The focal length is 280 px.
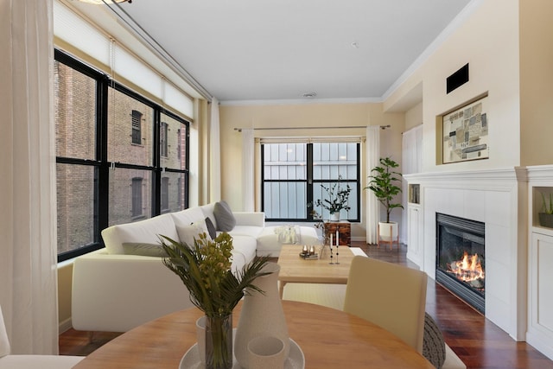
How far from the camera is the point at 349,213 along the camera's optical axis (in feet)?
18.4

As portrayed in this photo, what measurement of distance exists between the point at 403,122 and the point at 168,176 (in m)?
4.29

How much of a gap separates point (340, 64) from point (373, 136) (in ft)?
6.14

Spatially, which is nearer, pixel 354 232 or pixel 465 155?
pixel 465 155

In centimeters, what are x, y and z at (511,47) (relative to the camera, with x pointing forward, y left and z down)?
(214, -178, -104)

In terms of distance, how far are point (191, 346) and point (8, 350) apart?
877mm

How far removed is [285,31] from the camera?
9.87 ft

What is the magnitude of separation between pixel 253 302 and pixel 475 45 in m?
3.07

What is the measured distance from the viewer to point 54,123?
183 cm

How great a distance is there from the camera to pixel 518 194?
2045mm

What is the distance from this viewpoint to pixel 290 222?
5711 millimetres

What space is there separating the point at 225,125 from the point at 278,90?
4.47 ft

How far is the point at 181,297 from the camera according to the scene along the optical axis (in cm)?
195

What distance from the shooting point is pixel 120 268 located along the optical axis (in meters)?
2.00

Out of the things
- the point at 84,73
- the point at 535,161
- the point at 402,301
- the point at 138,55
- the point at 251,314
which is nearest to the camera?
the point at 251,314

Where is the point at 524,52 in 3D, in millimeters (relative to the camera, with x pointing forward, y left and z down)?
(2074, -1813, -968)

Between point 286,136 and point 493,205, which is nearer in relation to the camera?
point 493,205

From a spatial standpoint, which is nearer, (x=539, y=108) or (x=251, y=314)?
(x=251, y=314)

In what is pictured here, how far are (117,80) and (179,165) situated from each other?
182cm

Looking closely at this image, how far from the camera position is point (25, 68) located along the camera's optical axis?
163cm

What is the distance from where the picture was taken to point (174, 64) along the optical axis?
374cm

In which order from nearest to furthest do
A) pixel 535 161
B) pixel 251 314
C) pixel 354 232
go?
1. pixel 251 314
2. pixel 535 161
3. pixel 354 232

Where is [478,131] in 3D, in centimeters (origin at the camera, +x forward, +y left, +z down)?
(261, -186, -48)
